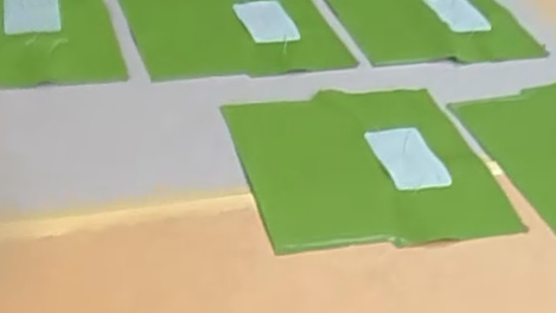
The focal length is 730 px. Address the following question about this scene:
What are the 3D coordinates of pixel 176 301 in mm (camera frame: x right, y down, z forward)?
(-54, 77, 385)

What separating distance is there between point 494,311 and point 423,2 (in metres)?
0.328

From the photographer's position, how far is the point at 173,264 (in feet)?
1.317

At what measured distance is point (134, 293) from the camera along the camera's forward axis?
1.265ft

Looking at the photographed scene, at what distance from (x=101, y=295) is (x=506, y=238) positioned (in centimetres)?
24.8

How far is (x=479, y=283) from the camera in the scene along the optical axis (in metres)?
0.430

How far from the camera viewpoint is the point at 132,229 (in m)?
0.418

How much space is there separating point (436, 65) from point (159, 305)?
1.060 feet

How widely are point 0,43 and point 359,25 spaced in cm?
30.4

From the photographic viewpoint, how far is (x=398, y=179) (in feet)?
1.577

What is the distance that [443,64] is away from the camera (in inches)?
23.47

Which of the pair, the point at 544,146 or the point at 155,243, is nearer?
the point at 155,243

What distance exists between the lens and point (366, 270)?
428mm

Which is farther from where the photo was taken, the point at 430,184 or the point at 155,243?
the point at 430,184

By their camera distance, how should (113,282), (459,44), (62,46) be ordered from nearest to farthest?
1. (113,282)
2. (62,46)
3. (459,44)

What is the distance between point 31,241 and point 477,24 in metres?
0.426

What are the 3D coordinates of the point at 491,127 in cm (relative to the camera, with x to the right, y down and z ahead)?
(15.4, -2.1, 53.9)

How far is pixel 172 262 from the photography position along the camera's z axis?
40.3cm

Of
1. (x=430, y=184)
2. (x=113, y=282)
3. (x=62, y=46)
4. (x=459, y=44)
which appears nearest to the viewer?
(x=113, y=282)

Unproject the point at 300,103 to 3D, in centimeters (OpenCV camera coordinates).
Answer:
(1.6, -3.8, 53.2)

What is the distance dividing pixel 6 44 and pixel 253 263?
0.262 metres

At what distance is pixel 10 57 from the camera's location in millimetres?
528
